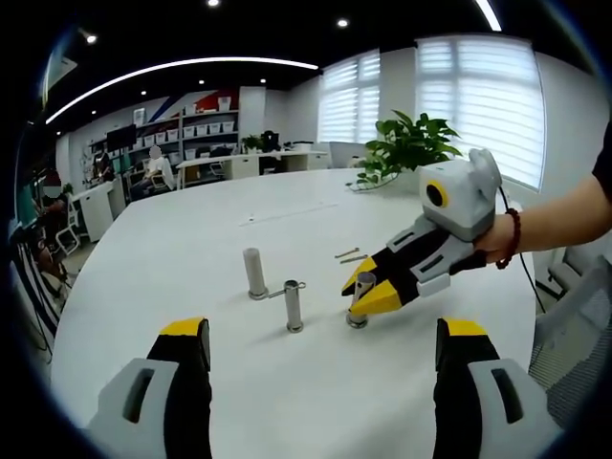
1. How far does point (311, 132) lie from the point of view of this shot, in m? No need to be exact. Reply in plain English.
The estimated depth of point (311, 132) from the camera is 4.5 m.
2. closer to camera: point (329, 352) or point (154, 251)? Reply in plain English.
From the camera's viewpoint, the closer of point (329, 352) and point (154, 251) is point (329, 352).
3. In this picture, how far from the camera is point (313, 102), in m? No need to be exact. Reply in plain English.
The camera is separated from point (313, 102) by 4.2 m.
